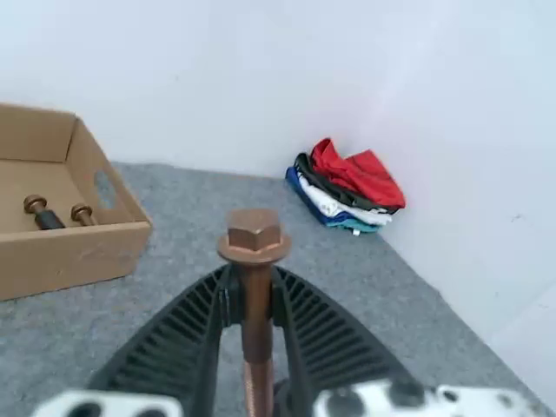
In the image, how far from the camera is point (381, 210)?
0.727 meters

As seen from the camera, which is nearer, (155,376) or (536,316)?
(155,376)

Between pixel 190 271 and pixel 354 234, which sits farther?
pixel 354 234

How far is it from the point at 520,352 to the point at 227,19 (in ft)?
2.111

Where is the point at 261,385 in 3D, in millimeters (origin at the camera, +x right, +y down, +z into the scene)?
(-5, 59, 131)

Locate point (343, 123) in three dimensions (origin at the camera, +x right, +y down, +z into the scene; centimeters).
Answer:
(13.1, -16.7, 77.1)

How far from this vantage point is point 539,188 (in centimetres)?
58.4

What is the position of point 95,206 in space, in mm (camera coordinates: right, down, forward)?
(-191, -3, 413)

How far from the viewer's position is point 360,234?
2.383 ft

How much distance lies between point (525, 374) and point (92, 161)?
2.212 feet

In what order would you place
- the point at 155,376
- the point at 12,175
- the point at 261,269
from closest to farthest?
the point at 155,376 → the point at 261,269 → the point at 12,175

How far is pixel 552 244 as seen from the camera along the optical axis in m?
0.572

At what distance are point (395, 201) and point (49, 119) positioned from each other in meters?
0.571

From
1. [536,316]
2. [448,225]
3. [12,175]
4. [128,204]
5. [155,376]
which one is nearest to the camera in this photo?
[155,376]

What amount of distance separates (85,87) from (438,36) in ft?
1.925

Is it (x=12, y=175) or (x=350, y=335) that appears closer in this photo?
(x=350, y=335)

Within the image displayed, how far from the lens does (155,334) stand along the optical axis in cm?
9.1

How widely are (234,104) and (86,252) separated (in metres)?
0.345

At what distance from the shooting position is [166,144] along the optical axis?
568mm

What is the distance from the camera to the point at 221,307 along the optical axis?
108 mm

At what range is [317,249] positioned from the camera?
0.602 metres

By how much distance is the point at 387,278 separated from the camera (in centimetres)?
63.9

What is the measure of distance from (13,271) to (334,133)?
2.002 feet
